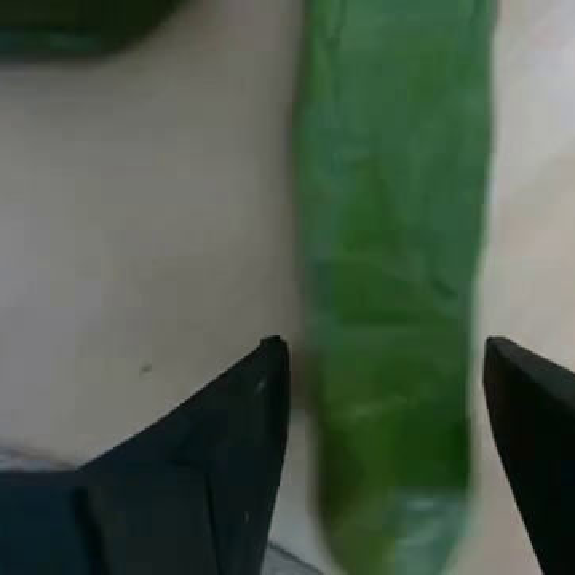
- sideways alignment to the green cucumber at x=392, y=120 (cm; positive means right): 0.3
- the green cucumber at x=392, y=120 depth (cm): 10.4
